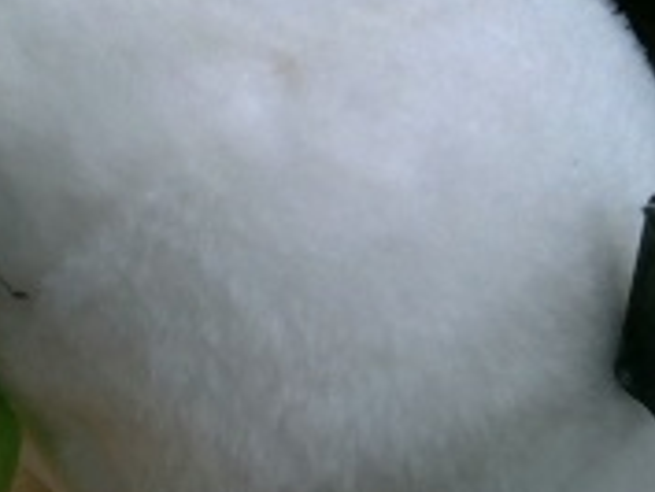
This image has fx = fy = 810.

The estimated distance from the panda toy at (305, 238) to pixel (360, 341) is 0.013 metres.
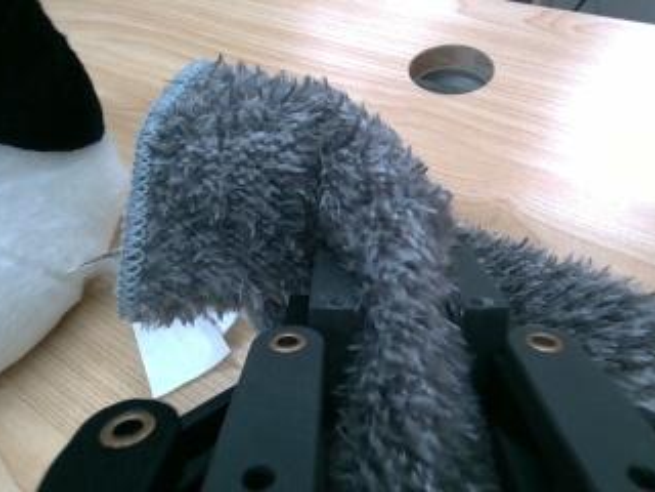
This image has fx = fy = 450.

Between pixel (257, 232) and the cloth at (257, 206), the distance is 0.006 metres.
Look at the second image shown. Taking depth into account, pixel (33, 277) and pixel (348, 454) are 0.146 metres apart.
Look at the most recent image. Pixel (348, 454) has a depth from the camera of 0.068 metres.
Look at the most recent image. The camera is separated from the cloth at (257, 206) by 0.097 metres.
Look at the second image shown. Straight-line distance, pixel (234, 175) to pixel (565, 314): 0.077 metres.
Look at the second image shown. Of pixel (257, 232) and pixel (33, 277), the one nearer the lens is pixel (257, 232).
